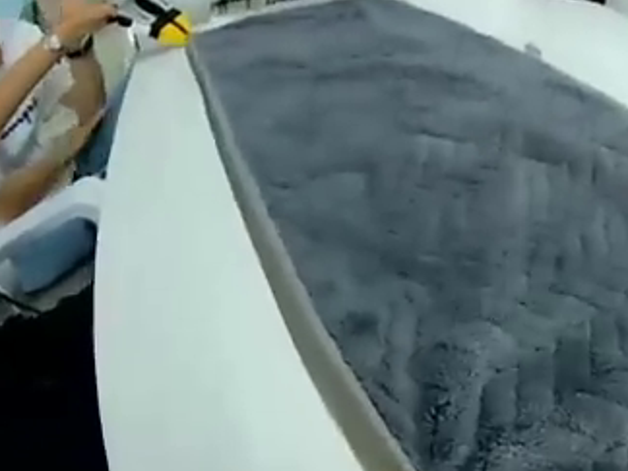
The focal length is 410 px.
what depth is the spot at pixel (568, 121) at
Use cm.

26.0

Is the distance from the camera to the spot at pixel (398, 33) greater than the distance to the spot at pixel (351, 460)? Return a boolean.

true

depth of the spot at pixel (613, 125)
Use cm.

25.8

